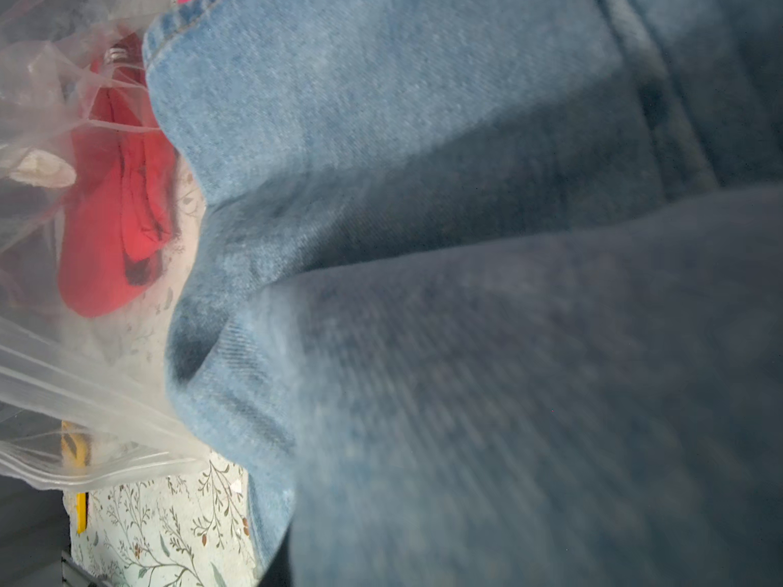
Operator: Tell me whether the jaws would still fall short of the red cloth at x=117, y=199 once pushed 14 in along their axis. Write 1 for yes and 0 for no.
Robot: 0
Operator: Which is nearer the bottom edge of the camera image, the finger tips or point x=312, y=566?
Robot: point x=312, y=566
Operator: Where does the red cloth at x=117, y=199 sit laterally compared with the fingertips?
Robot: 24.8 cm left
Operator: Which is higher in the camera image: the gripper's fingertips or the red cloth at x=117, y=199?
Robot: the red cloth at x=117, y=199
